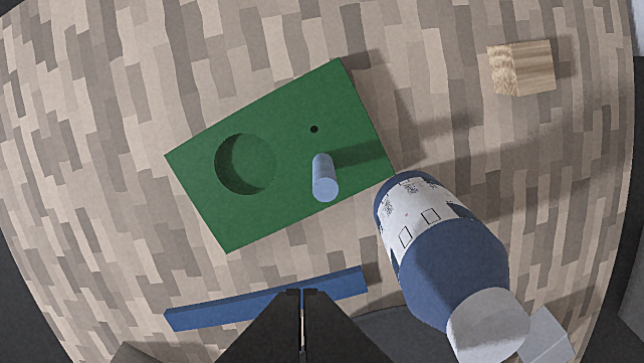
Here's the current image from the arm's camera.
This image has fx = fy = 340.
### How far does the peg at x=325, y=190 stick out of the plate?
4.7 cm

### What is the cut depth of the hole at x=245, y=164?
0.7 cm

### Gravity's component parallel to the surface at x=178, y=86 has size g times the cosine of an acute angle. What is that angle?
90 degrees

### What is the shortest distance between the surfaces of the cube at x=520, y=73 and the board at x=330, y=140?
8.7 cm

